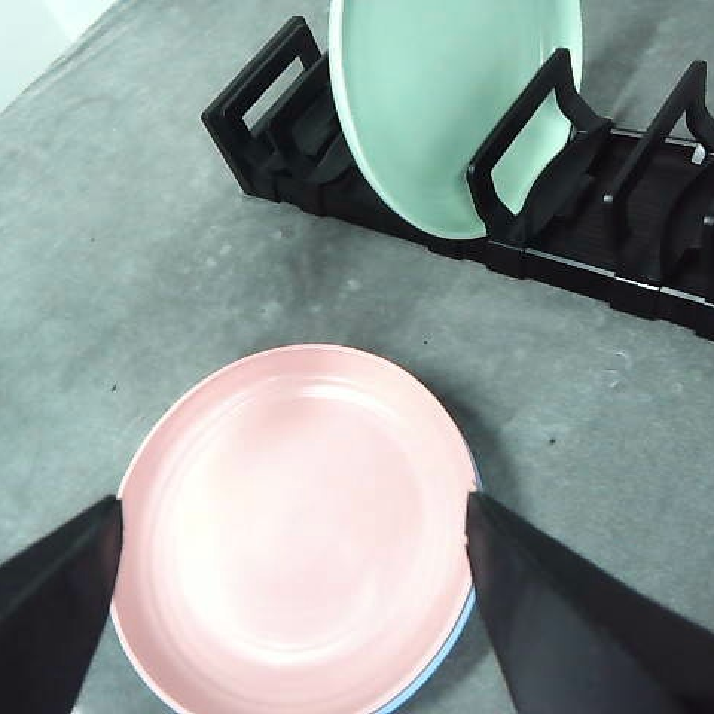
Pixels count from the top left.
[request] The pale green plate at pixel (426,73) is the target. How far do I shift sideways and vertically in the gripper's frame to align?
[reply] The gripper should go 3.0 in to the right and 3.3 in up.
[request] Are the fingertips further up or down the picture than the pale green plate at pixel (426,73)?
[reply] The fingertips are further down in the picture.
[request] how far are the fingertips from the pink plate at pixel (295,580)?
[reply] 9.4 in, roughly.
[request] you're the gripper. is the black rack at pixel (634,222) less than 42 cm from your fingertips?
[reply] yes
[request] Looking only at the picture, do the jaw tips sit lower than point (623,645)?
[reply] No.
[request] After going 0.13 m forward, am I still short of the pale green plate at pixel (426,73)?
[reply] yes
